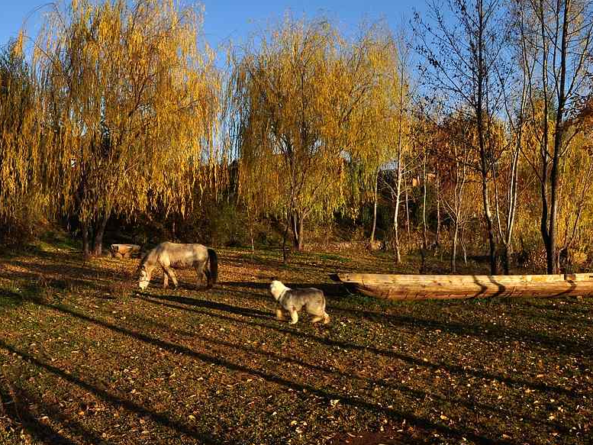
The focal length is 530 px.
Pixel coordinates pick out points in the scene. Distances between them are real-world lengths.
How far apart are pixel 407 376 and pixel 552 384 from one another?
193 centimetres

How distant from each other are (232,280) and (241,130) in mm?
10116

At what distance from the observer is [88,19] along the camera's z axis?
52.7 feet

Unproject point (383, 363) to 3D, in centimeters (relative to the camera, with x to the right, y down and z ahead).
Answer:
(131, 212, 803)

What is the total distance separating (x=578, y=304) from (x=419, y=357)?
6.27 m

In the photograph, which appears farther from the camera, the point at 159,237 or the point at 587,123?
the point at 159,237

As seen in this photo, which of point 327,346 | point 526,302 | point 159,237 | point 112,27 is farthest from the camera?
point 159,237

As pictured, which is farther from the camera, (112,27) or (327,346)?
(112,27)

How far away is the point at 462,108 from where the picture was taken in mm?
17678

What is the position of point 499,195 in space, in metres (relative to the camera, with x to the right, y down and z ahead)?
(9.18, -1.25, 24.36)

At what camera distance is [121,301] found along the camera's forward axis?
449 inches

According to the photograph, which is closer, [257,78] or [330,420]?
[330,420]

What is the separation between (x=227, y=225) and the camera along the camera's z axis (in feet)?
86.2

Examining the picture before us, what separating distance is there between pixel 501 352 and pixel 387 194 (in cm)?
3010

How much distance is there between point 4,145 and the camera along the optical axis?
51.3 ft

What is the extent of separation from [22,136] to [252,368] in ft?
39.2

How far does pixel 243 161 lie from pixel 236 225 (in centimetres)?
461

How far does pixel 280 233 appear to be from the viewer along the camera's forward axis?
105ft

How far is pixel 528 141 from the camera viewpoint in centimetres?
1836

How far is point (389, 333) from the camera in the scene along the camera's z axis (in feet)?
32.4

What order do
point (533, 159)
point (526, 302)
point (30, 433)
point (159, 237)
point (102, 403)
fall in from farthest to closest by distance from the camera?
point (159, 237), point (533, 159), point (526, 302), point (102, 403), point (30, 433)

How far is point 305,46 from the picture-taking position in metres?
21.8

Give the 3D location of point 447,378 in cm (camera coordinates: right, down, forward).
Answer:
(208, 216, 739)
